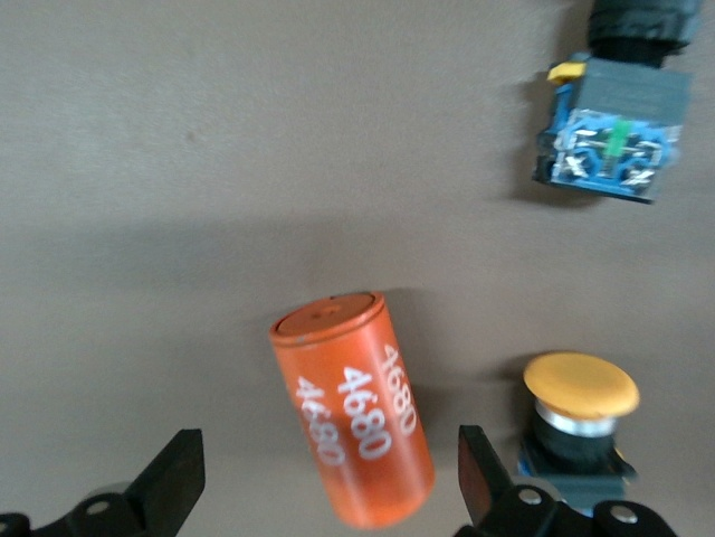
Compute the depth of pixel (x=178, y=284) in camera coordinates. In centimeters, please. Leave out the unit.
19.0
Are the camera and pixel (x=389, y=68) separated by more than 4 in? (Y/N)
Y.
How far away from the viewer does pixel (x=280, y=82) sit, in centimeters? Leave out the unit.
16.7
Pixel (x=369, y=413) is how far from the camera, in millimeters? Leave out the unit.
156
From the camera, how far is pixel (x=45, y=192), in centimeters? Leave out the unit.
18.6
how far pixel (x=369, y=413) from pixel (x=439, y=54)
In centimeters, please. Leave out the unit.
13.4
